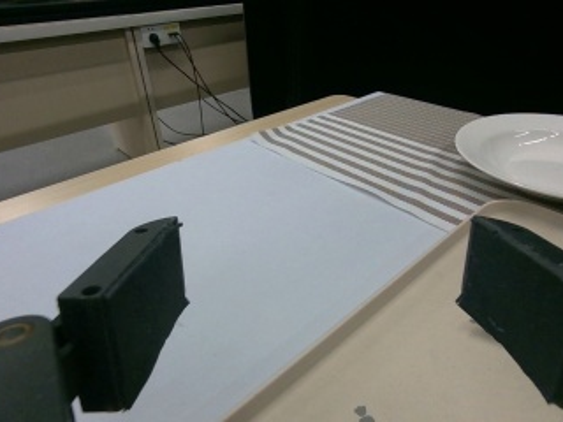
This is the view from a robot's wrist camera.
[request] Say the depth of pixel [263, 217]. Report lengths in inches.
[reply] 14.5 in
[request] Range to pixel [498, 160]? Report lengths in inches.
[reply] 16.3 in
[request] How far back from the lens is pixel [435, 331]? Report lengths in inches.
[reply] 9.4 in
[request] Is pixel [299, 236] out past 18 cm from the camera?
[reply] yep
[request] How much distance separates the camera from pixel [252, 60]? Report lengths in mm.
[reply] 1616 mm
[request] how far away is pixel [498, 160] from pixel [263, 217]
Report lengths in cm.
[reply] 26.9 cm
